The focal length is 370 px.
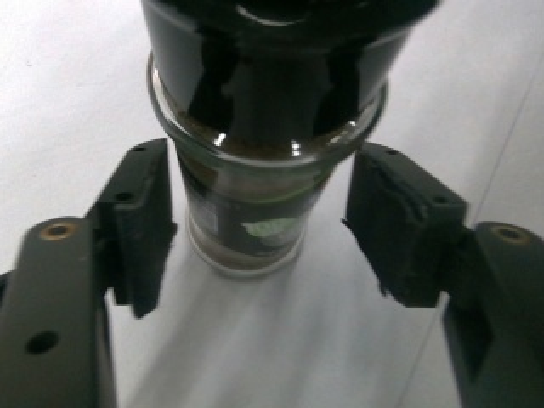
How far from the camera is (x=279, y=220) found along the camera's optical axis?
0.264ft

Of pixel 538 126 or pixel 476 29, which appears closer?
pixel 538 126

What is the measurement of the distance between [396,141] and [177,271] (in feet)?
0.331

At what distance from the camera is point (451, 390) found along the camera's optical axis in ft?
0.384

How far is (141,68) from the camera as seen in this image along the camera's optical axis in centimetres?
15.7

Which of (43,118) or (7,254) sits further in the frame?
(43,118)

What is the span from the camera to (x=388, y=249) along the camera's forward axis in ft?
0.259

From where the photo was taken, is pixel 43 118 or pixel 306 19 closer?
pixel 306 19

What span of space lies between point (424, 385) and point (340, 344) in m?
0.027

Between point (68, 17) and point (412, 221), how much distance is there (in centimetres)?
18.0

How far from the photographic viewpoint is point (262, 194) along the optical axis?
68 mm

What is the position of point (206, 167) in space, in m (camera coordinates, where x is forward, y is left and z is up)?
(0.064, 0.012, 0.006)

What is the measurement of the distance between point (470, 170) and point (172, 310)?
4.93 inches

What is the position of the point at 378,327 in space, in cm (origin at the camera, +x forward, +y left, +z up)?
(12.3, -3.4, -4.0)

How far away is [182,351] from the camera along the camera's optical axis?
0.112 m

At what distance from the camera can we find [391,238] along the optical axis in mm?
78

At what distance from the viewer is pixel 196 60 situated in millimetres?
46
